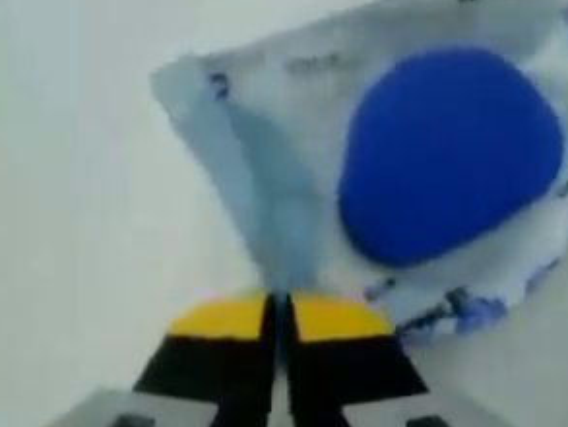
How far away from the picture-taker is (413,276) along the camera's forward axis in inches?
6.43

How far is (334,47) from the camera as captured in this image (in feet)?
0.533

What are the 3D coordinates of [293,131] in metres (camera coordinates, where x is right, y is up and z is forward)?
(0.004, 0.033, 0.163)

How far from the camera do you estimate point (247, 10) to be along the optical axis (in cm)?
17.5

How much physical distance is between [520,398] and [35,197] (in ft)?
0.849

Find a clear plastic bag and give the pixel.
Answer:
(276, 132)

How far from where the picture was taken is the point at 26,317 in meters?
0.163

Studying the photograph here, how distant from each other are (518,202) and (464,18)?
0.086 m

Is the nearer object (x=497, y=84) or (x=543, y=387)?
(x=497, y=84)

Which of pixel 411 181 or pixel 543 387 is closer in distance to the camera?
pixel 411 181

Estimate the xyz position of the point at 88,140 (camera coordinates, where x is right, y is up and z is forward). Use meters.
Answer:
(-0.088, 0.029, 0.168)

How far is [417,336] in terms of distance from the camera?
167 mm

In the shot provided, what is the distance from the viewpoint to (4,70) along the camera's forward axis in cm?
16.5

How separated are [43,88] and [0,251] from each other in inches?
3.22

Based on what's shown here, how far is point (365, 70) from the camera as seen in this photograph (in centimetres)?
16.3

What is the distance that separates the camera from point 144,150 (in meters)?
0.170

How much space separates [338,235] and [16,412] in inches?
7.19
